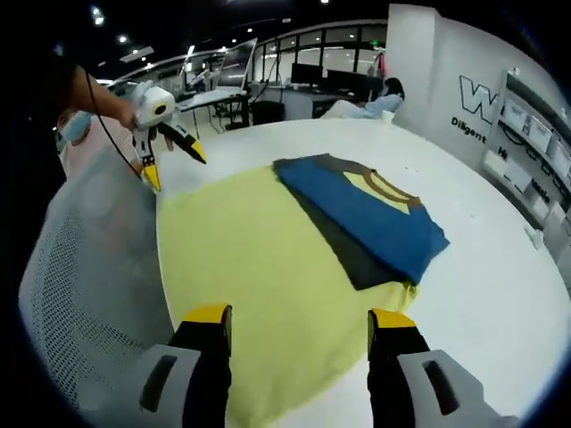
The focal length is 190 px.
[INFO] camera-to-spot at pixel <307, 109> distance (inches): 77.7
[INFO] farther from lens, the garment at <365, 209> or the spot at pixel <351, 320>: garment at <365, 209>
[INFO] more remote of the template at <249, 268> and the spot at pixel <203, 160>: spot at pixel <203, 160>
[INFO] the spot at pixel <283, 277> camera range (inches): 8.1
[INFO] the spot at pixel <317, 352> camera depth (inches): 5.8
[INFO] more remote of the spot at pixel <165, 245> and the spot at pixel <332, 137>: spot at pixel <332, 137>
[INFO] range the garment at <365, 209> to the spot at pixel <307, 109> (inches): 84.8
